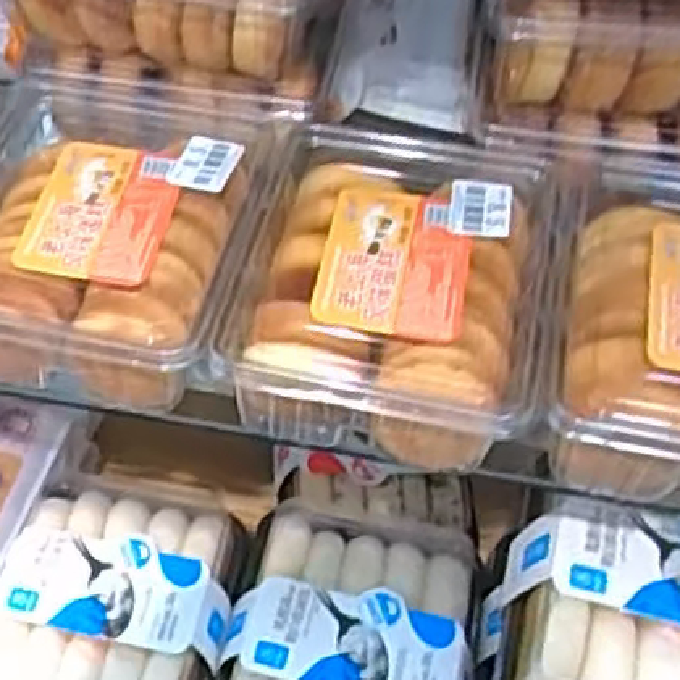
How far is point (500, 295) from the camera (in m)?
0.519
